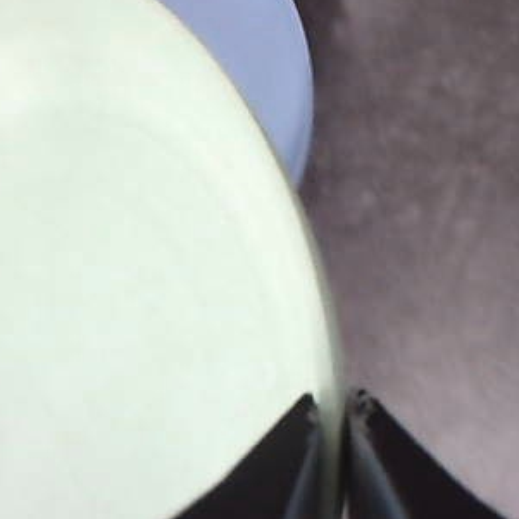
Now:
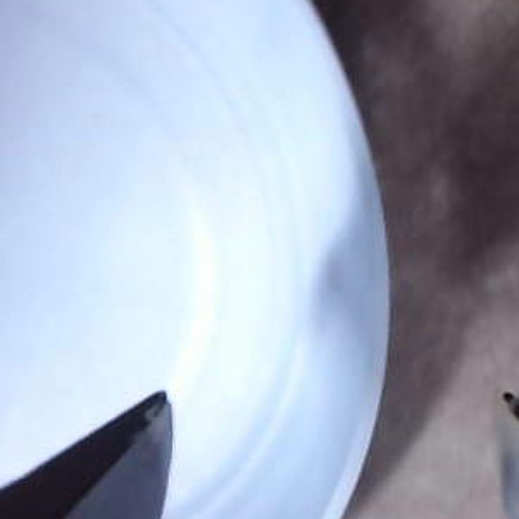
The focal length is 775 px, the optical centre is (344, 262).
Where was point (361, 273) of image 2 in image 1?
[298, 69]
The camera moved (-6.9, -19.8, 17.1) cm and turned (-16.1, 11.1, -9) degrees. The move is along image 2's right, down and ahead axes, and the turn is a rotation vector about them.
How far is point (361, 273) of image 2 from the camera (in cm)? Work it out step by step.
In image 1: (298, 69)
Lens distortion: small
Corrected for the turn = (298, 69) rotated by (16.1, -11.1, 9) degrees = (183, -216)
Disparity in y = -216 - 273 = -489 px
Pixels from centre = -216 - 262 = -478 px
Depth = (focal length · move down - pixels from centre · move ahead) / disparity = (775 · (-19.8) - (-478) · 17.1) / (-489) = (-15345 - (-8173.8)) / (-489) = -7171.2 / (-489) = 14.7 cm
